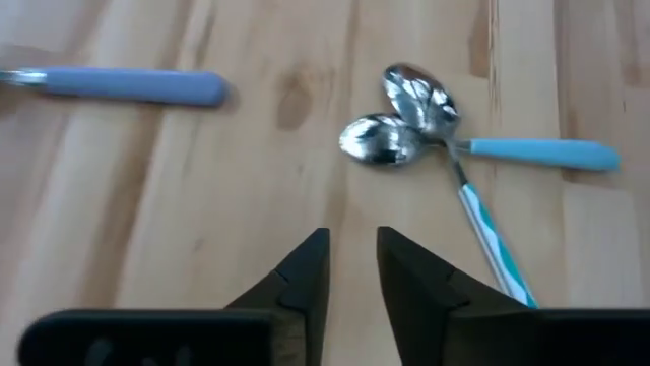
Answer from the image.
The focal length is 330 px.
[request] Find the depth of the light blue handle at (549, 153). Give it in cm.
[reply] About 17.4 centimeters.
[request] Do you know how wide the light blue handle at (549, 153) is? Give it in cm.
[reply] Close to 1.4 centimeters.
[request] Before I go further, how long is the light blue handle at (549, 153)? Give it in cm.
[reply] Maybe 9.1 centimeters.
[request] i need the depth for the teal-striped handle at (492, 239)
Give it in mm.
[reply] 165 millimeters from the camera.
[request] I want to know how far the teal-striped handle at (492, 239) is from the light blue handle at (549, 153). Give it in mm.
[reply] ~58 millimeters
